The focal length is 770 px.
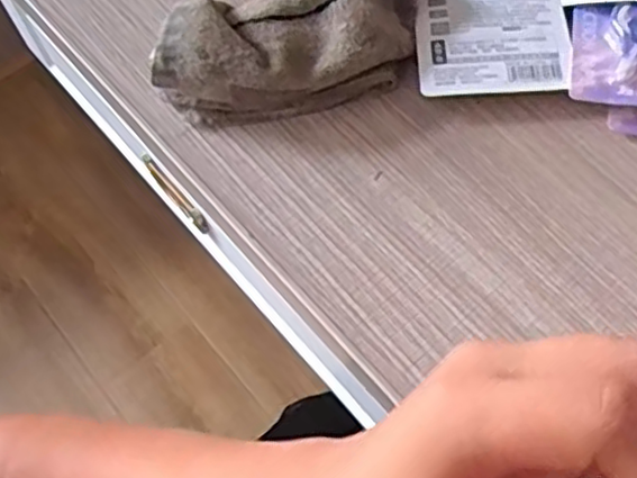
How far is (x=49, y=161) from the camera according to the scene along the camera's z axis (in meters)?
1.444

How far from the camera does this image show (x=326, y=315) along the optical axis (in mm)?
399

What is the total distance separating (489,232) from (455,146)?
6.0 centimetres

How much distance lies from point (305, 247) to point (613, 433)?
0.278 m

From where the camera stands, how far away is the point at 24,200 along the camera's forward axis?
1.460 m

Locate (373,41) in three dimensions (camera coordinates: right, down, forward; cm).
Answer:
(3.4, -11.9, 45.2)

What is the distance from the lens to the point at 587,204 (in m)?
0.417

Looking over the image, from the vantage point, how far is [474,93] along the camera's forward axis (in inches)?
17.78

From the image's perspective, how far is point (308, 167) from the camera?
1.476 ft

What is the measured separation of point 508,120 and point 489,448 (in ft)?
1.019

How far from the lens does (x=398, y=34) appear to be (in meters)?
0.464

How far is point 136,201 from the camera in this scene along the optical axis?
1.365m

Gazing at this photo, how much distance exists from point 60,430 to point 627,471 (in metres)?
0.240

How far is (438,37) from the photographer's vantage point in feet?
1.544

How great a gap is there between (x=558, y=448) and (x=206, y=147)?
13.37 inches

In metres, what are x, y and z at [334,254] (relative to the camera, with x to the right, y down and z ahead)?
(0.010, 0.008, 0.420)

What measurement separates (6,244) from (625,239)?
4.213 ft

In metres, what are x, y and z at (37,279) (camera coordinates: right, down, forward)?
(-0.504, 0.070, 1.451)
